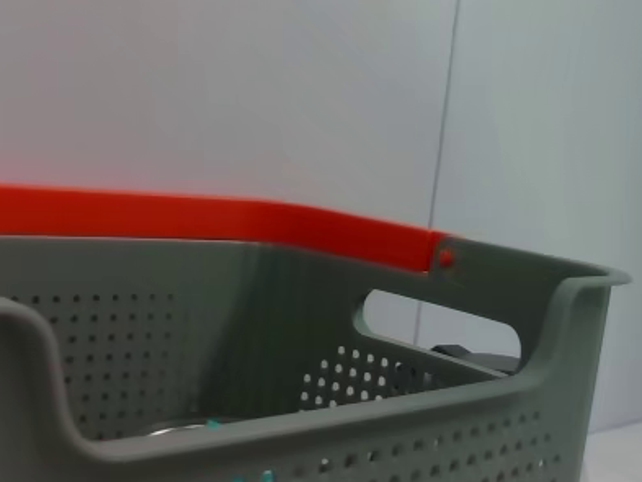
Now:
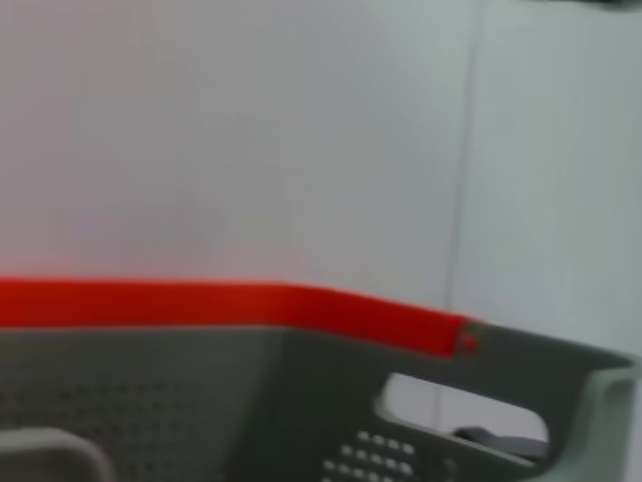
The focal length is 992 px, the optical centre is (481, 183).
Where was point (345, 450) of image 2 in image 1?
[324, 364]
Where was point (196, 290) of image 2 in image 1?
[172, 202]
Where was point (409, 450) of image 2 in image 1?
[385, 364]
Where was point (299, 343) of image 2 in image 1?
[278, 259]
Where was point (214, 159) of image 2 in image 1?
[190, 71]
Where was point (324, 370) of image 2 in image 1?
[302, 285]
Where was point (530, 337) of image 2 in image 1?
[506, 251]
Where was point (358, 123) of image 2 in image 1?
[338, 40]
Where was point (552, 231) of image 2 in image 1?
[537, 157]
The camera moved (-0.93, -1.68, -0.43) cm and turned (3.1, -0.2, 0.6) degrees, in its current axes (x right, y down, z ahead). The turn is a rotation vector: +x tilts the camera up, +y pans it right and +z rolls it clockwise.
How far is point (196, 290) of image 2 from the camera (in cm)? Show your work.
Same point in image 1: (172, 202)
Lens distortion: small
With the camera's turn undone = (172, 202) rotated by (-3.1, 0.2, -0.6) degrees = (175, 259)
Parallax in y = 259 - 290 = -31 px
Pixels from centre = 259 - 183 = 76 px
Depth = (focal length * move down - pixels from centre * move ahead) / parallax = (992 * (-1.68) - 76 * (-0.43)) / (-31) = (-1666.56 - (-32.68)) / (-31) = -1633.88 / (-31) = 52.7 cm
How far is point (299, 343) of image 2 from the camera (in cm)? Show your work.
Same point in image 1: (278, 259)
Lens distortion: small
With the camera's turn undone = (278, 259) rotated by (-3.1, 0.2, -0.6) degrees = (282, 315)
Parallax in y = 315 - 343 = -28 px
Pixels from centre = 315 - 183 = 132 px
Depth = (focal length * move down - pixels from centre * move ahead) / parallax = (992 * (-1.68) - 132 * (-0.43)) / (-28) = (-1666.56 - (-56.76)) / (-28) = -1609.8 / (-28) = 57.5 cm
